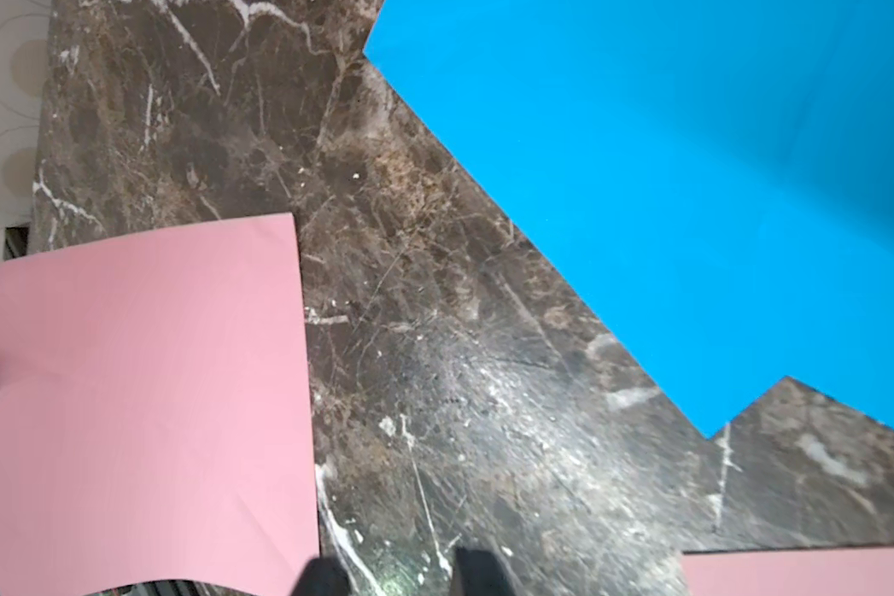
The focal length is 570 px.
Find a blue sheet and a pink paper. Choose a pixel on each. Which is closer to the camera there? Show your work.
Blue sheet: at (803, 14), depth ≈ 14.4 cm
Pink paper: at (131, 459), depth ≈ 26.8 cm
Compare the depths: 14.4 < 26.8
Closer: blue sheet
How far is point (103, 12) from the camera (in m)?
0.435
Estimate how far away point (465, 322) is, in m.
0.220
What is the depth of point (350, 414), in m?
0.267
